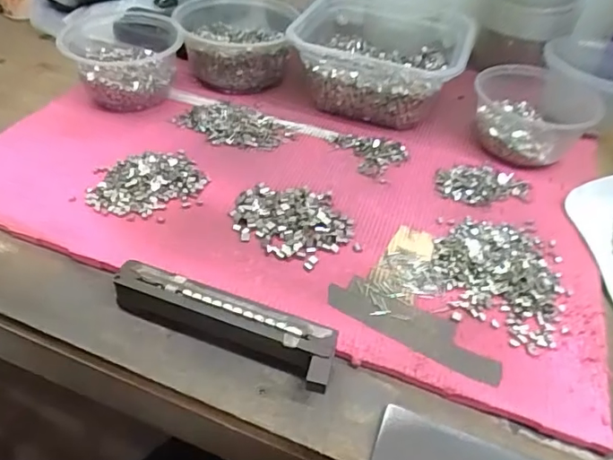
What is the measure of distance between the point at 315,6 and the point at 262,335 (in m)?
0.398

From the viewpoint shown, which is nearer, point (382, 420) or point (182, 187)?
point (382, 420)

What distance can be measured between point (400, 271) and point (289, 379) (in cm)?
11.9

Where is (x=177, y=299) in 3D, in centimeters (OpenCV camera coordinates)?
(-8.2, 4.4, 33.1)

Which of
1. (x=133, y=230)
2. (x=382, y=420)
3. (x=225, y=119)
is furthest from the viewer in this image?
(x=225, y=119)

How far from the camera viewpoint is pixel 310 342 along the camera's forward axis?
0.312m

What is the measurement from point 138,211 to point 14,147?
13.8 cm

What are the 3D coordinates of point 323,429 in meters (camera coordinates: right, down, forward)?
(0.010, 0.117, 0.304)

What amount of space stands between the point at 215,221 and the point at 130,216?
0.066 m

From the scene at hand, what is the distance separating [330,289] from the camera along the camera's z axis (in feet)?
1.200

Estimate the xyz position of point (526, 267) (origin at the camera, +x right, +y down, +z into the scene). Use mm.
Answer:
(164, 28, 383)

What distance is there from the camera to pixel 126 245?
391mm

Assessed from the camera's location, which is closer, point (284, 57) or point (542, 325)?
point (542, 325)

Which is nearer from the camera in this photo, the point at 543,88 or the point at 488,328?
the point at 488,328

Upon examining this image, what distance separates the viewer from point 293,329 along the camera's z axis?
12.46 inches

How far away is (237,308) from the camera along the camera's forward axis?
0.324m

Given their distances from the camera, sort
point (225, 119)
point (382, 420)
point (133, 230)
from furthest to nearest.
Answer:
point (225, 119)
point (133, 230)
point (382, 420)

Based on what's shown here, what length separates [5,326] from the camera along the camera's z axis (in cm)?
35.1

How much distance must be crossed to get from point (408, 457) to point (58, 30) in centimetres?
62.4

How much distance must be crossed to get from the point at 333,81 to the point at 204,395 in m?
0.324

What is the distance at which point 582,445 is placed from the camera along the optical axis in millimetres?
300

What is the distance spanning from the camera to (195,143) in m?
0.481

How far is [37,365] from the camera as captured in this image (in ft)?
1.202
